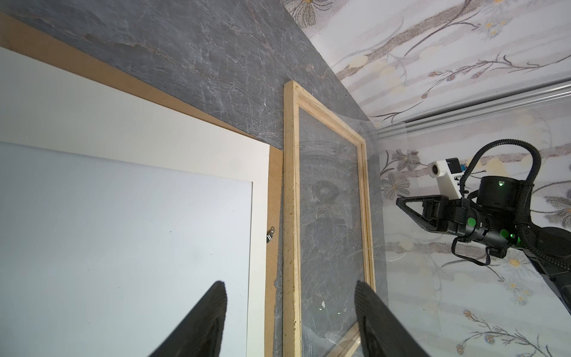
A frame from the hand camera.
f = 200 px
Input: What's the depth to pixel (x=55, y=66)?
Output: 12.9 cm.
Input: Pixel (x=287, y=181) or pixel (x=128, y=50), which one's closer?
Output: Pixel (x=128, y=50).
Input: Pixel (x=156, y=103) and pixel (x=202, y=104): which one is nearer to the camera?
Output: Pixel (x=156, y=103).
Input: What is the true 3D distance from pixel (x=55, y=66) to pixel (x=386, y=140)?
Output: 89.8 cm.
